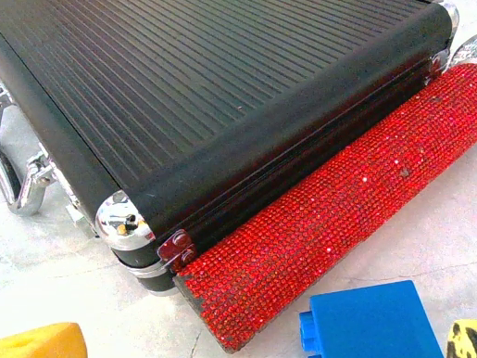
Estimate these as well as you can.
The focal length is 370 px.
Operator: If the metal latch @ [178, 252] and the small blue brick @ [370, 336] traded places in a tray, with the metal latch moving to where the small blue brick @ [370, 336] is, which way in the image would the metal latch move, left or right?
[a] right
[b] left
Robot: a
Operator: If the aim is to nudge the small blue brick @ [370, 336] so it ends up nearer the metal latch, should the gripper contact the small blue brick @ [370, 336] on its right or left side from the camera's perspective?
[a] left
[b] right
Robot: b
Operator: Starting a slow upward pan at the bottom of the picture, which would a viewer see before the other: the metal latch or the small blue brick @ [370, 336]?
[a] the metal latch
[b] the small blue brick
Robot: b
